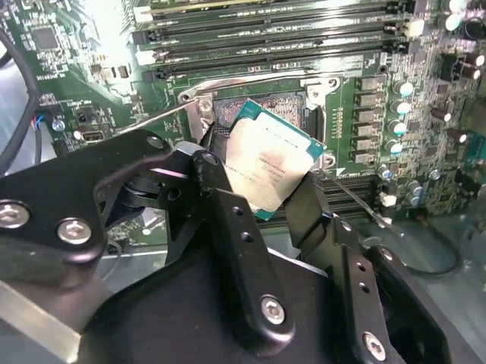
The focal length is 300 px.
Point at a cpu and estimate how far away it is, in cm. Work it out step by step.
Pixel: (267, 167)
Edge pixels: (227, 140), (298, 184)
Apparent span = sqrt((298 - 227)^2 + (184 - 140)^2) = 84 px
Actual span ≈ 4.2 cm
Depth = focal length * actual span / apparent span = 300 * 4.2 / 84 = 15.0 cm
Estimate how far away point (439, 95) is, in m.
0.20
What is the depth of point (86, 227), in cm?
6.6
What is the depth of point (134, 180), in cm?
10.2
